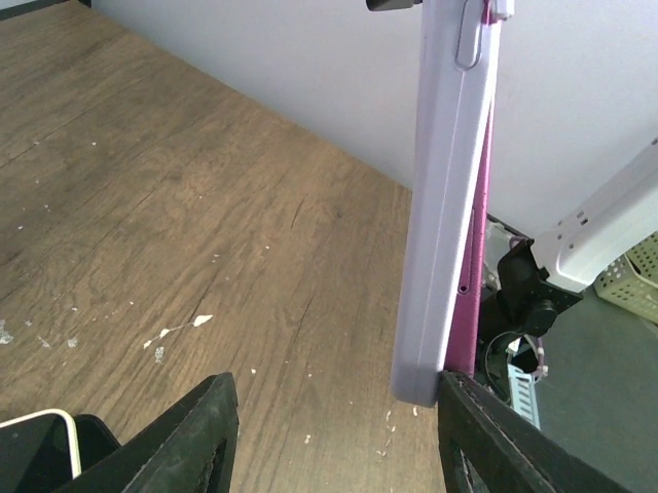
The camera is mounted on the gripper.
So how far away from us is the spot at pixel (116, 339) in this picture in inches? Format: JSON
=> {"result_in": 13.4}
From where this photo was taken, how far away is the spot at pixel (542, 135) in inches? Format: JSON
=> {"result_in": 26.3}
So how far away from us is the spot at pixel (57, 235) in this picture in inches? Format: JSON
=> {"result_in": 14.7}
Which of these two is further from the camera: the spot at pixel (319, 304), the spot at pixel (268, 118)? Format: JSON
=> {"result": "spot at pixel (268, 118)"}
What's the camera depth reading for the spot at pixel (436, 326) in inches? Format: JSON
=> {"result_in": 3.5}
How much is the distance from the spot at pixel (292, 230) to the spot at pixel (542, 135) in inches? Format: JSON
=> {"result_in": 18.2}
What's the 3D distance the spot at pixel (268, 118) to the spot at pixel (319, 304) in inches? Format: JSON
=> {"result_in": 13.7}
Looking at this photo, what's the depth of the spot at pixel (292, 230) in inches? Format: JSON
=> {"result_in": 20.4}
